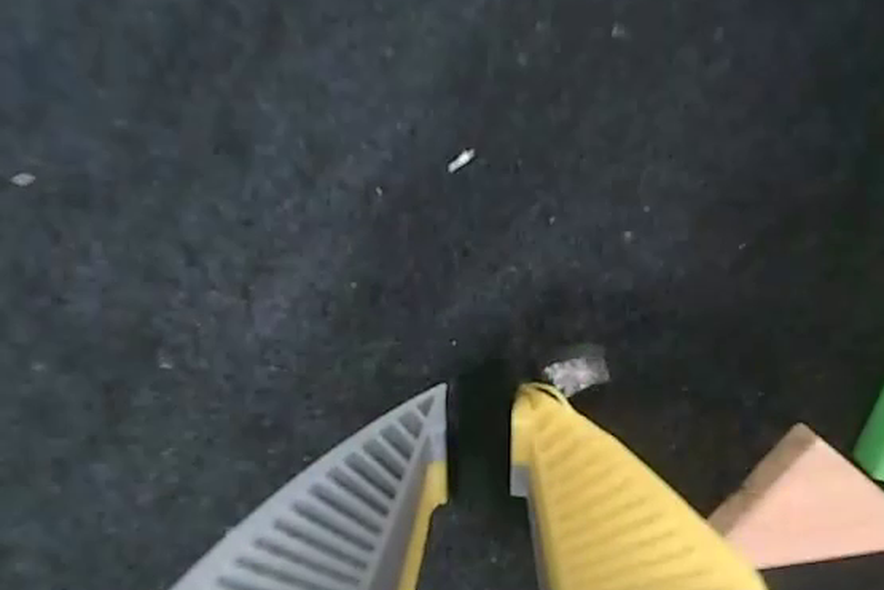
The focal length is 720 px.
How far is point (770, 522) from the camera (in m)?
0.131
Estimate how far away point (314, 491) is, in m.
0.098
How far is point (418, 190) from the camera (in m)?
0.118
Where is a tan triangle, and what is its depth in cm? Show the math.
Position in the image: (813, 501)
Edge pixels: (794, 564), (867, 477)
Span in pixels = sqrt((867 - 794)**2 + (564 - 477)**2) = 114 px
Real span ~ 2.1 cm
Depth = focal length * real span / span in pixels = 720 * 2.1 / 114 = 13.3 cm
